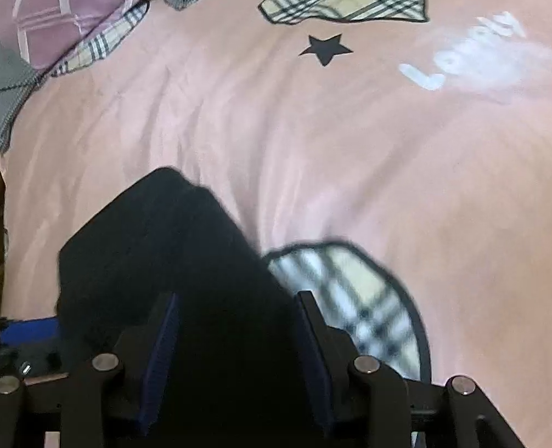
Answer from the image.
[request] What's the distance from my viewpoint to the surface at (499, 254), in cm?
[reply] 14.5 cm
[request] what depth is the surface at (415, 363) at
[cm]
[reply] 13.6 cm
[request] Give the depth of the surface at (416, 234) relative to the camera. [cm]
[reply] 16.4 cm
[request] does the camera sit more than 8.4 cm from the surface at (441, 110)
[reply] Yes
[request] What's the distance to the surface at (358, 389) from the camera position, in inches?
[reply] 2.9 in
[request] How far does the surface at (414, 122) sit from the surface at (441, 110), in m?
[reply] 0.023 m
